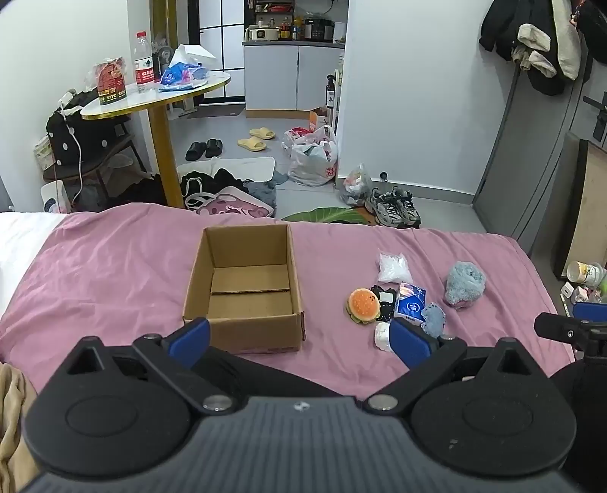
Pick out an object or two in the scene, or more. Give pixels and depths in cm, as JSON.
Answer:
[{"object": "box", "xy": [243, 288], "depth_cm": 48.2}, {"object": "bottle", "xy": [143, 63], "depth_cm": 63.1}, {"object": "pink sheet", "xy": [114, 266], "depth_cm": 50.2}]

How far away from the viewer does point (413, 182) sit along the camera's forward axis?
1.512 meters

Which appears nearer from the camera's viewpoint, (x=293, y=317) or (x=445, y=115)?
(x=293, y=317)

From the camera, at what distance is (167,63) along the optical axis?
2086 mm

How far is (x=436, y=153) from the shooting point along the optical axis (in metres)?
1.371

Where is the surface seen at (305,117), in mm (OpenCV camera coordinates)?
(50, -1232, 2350)

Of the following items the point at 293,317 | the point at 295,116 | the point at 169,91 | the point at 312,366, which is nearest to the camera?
the point at 293,317

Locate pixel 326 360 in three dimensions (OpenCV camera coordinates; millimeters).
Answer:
(37, 154, 388)

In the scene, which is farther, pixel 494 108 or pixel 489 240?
pixel 494 108

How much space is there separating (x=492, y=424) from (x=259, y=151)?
197.8cm

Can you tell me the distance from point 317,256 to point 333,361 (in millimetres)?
220

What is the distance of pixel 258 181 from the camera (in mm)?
1556

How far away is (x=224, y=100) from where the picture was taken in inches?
106.26

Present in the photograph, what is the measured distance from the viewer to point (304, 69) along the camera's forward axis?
2048mm

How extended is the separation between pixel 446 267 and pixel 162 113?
3.281 ft

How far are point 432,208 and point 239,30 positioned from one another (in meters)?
2.488

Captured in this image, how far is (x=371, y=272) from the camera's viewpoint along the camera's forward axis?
1.717ft

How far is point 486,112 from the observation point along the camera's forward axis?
3.726 feet
